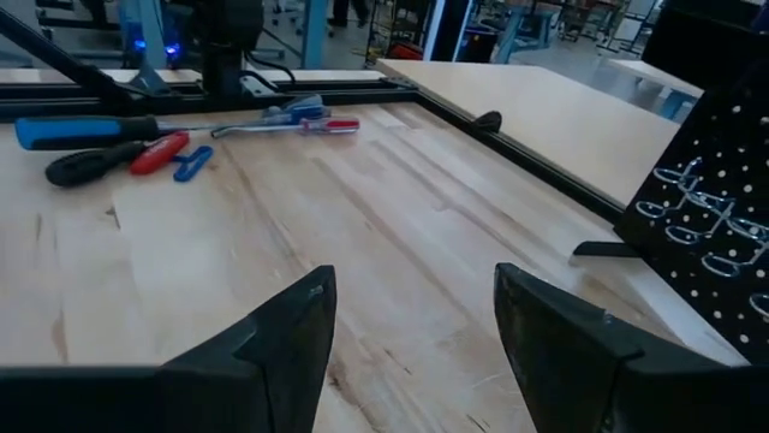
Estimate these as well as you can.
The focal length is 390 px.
how far sideways is the black-and-blue screwdriver handle @ 84,131 from the tool tip
[A] 31.5 centimeters left [B] 31.5 centimeters right
[A]

Determine if the end effector, advanced 67 centimeters along its pointing direction, would still be short of the black-and-blue screwdriver handle @ 84,131.
[A] No [B] Yes
[A]

